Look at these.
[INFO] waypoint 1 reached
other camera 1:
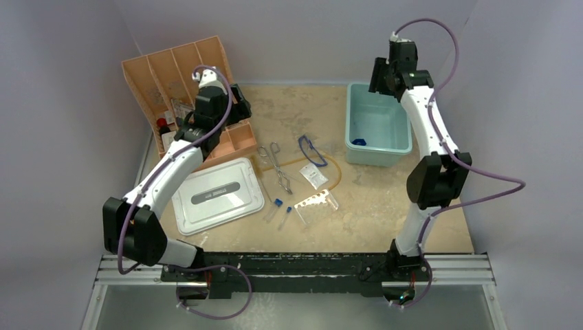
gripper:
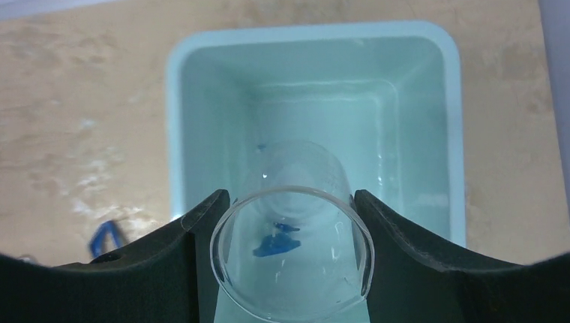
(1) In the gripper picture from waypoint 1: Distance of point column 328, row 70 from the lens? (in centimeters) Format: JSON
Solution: {"value_cm": 30.4}
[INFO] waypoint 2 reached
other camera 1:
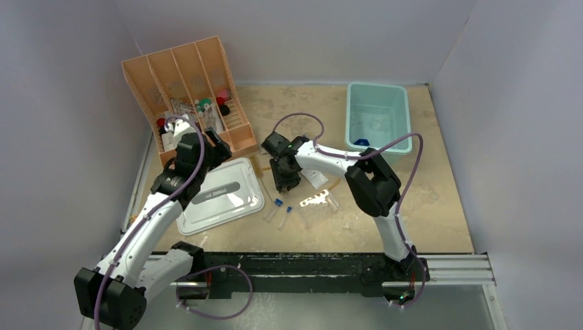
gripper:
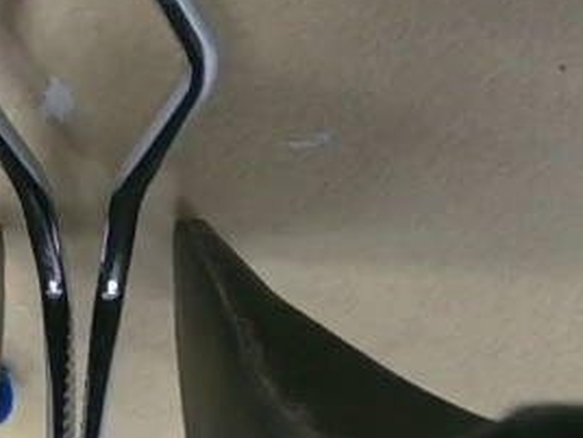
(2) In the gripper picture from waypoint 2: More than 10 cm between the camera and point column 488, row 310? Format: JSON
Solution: {"value": true}
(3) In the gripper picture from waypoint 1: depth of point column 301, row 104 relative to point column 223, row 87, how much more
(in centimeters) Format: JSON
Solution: {"value_cm": 6.9}
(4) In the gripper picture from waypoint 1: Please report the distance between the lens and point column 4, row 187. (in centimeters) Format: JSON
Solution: {"value_cm": 40.7}
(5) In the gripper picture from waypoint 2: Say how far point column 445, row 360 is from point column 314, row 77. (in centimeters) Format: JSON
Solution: {"value_cm": 6.3}
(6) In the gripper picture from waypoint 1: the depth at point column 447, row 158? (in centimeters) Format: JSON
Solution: {"value_cm": 24.2}
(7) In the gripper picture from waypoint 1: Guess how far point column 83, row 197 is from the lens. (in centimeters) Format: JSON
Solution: {"value_cm": 40.0}
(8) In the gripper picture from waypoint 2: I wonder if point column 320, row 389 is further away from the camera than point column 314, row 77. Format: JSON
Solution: {"value": false}
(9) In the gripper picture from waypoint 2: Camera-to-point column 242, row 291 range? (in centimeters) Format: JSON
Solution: {"value_cm": 11.3}
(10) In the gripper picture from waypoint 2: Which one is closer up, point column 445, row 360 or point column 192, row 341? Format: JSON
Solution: {"value": "point column 192, row 341"}
